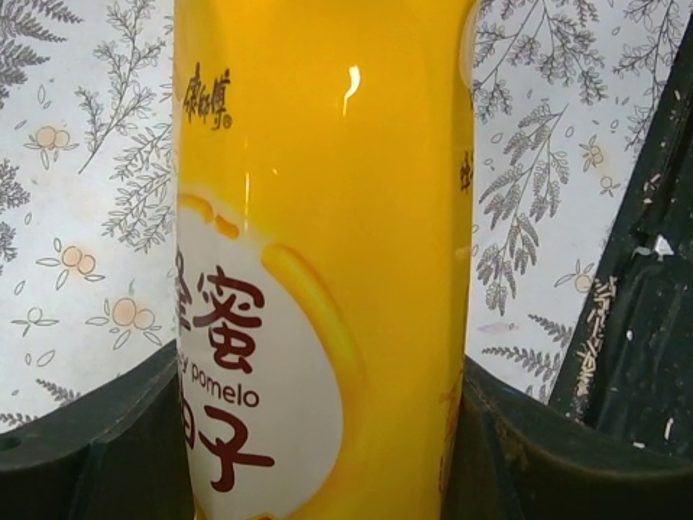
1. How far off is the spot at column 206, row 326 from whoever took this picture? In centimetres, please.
8.4
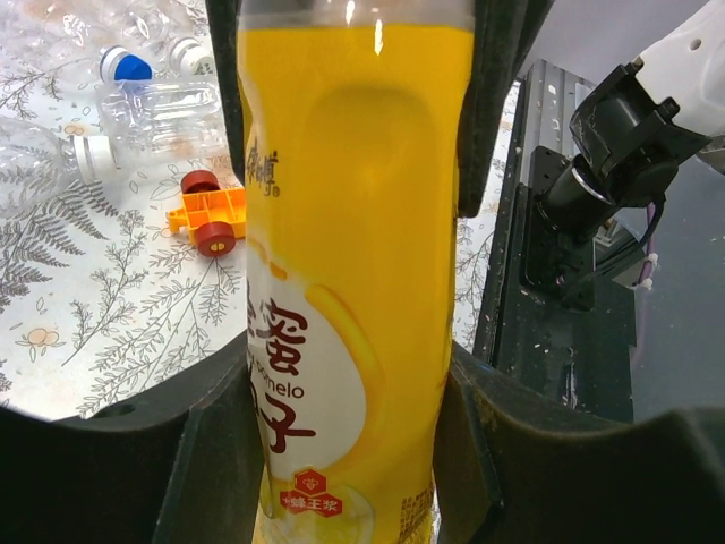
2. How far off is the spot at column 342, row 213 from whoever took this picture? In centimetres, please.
7.3
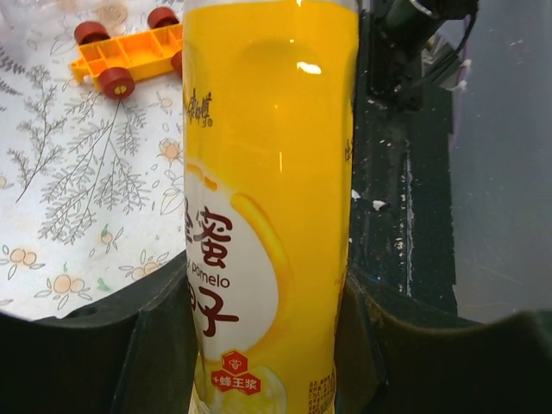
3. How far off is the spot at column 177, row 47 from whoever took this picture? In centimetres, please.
30.0
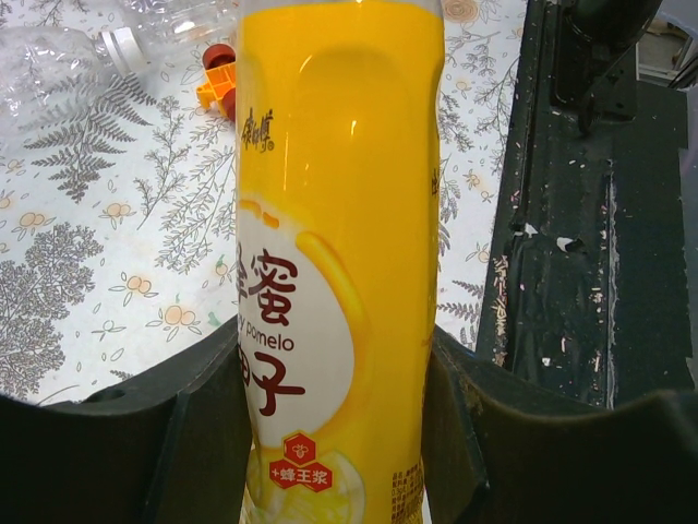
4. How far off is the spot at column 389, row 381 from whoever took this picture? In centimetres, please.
8.8
